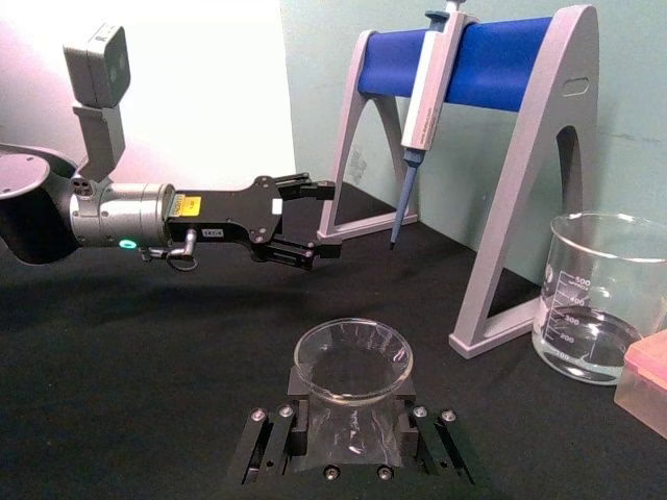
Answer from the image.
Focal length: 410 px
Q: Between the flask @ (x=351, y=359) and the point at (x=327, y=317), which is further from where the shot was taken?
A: The point at (x=327, y=317)
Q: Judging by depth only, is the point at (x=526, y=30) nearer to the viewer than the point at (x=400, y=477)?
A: No
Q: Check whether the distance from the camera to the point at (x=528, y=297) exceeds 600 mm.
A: No
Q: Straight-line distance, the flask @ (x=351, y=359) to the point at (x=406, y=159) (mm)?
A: Around 276 mm
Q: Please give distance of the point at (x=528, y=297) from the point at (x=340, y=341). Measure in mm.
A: Around 347 mm
